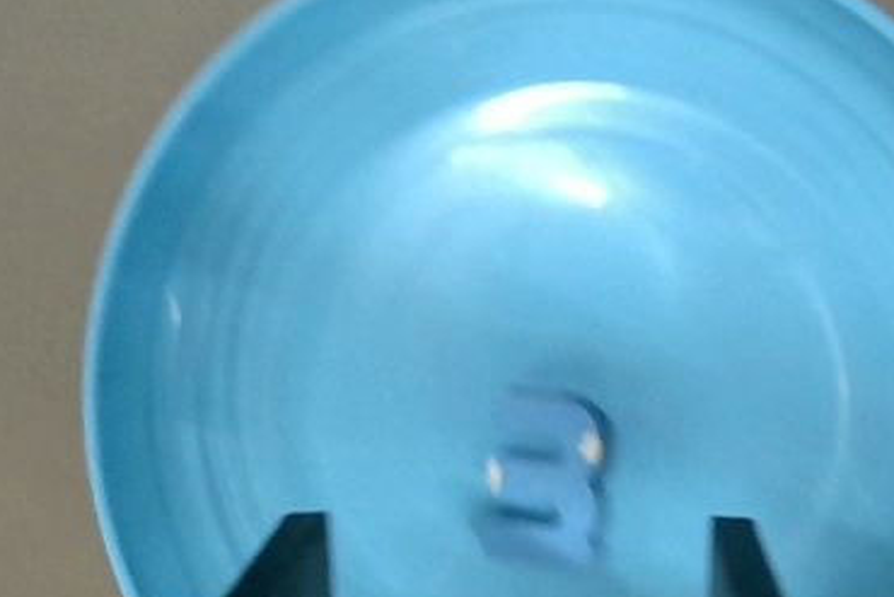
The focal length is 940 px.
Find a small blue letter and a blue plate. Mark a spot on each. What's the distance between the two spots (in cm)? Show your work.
Small blue letter: at (544, 479), depth ≈ 19.6 cm
Blue plate: at (276, 129), depth ≈ 19.7 cm
Offset across the image ≈ 9.3 cm
Depth offset = 19.7 - 19.6 = 0.1 cm
Straight-line distance = sqrt(offset across the image^2 + depth offset^2) = sqrt(9.3^2 + 0.1^2) = 9.3 cm
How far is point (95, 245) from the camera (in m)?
0.22
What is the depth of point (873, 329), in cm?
18.6
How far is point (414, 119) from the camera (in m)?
0.20
